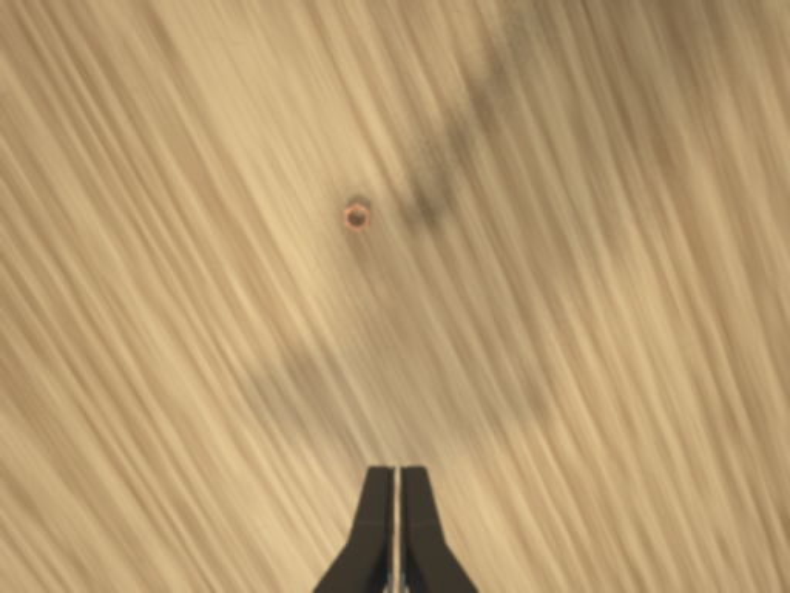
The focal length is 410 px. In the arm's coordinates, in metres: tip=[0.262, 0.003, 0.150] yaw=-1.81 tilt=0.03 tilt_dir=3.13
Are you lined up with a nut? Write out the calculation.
Nut: at (347, 216)
Spot straight below the gripper: (397, 371)
Offset right in the picture ≈ -0.020 m
Offset up in the picture ≈ 0.065 m
Picture right, in the arm's axes = (cos(yaw), sin(yaw)) = (cos(-1.81), sin(-1.81)) = (-0.237, -0.972)
Picture up, in the arm's axes = (-sin(yaw), cos(yaw)) = (0.972, -0.237)
Move = offset right × picture right + offset up × picture up = -0.020 × (-0.237, -0.972) + 0.065 × (0.972, -0.237) = (0.068, 0.004) m
Target = tip + move = (0.262, 0.003) + (0.068, 0.004) = (0.330, 0.007) m
Length of the move = √(0.068² + 0.004²) = 0.068 m
Lined up (within 0.02 m)? 0.068 ≥ 0.02, so no
